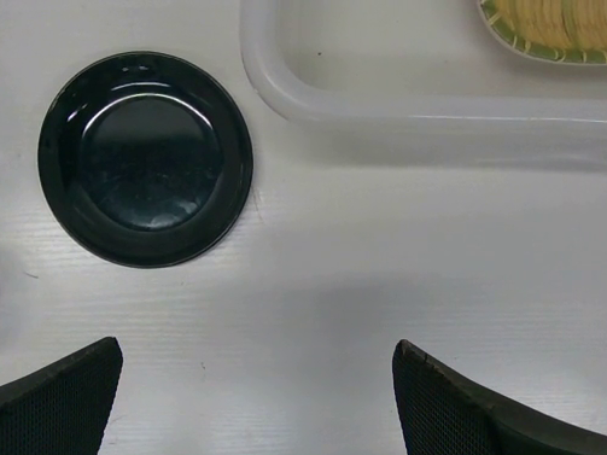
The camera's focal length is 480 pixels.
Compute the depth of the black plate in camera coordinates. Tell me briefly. In this image, the depth of the black plate is roughly 34.3 centimeters.
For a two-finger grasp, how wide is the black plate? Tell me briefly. For the black plate, the width is 14.6 centimeters.
